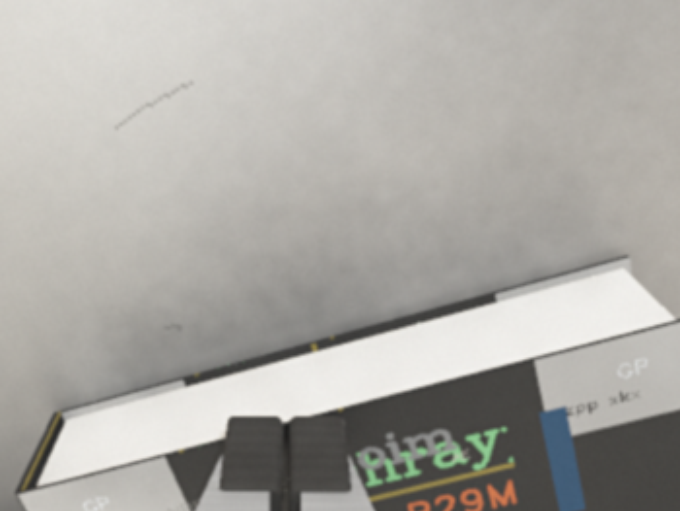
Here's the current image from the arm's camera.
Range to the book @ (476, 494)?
138 millimeters
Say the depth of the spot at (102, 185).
139 millimeters
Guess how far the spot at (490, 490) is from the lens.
138 millimeters
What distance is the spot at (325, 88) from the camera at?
135 millimeters
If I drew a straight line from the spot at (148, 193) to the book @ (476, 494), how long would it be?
82 millimeters
